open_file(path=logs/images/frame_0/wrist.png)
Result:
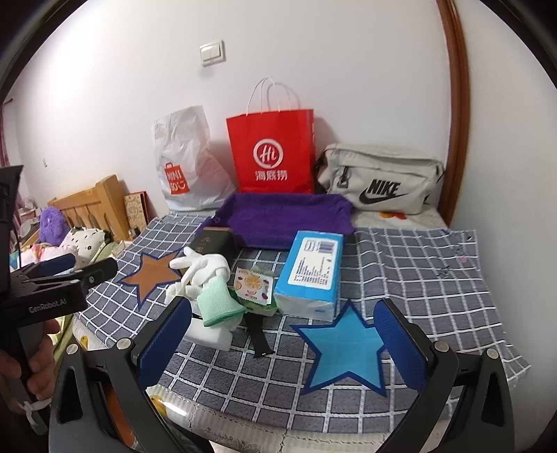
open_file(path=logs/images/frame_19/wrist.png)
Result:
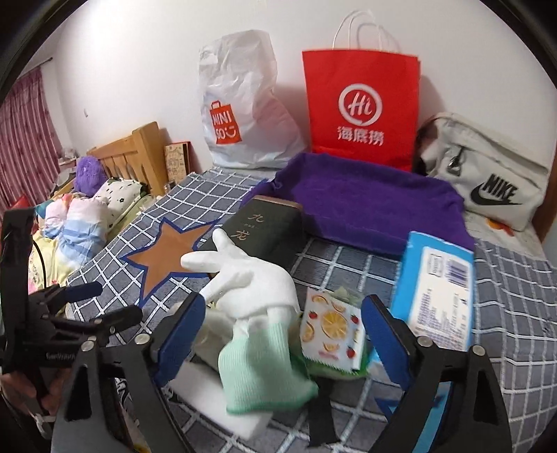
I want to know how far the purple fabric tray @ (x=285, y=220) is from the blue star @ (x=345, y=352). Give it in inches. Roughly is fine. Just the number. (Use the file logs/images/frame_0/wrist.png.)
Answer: 15
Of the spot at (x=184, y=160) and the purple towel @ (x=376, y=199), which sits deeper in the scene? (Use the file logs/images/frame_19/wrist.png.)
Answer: spot at (x=184, y=160)
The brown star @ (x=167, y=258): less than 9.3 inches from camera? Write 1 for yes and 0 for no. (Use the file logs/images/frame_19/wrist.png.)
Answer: 0
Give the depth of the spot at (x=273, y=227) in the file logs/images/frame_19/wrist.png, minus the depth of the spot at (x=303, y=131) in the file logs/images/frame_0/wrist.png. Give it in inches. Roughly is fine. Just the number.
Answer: -11
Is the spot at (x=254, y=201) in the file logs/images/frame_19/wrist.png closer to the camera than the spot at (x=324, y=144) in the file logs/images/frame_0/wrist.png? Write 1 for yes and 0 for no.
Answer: 1
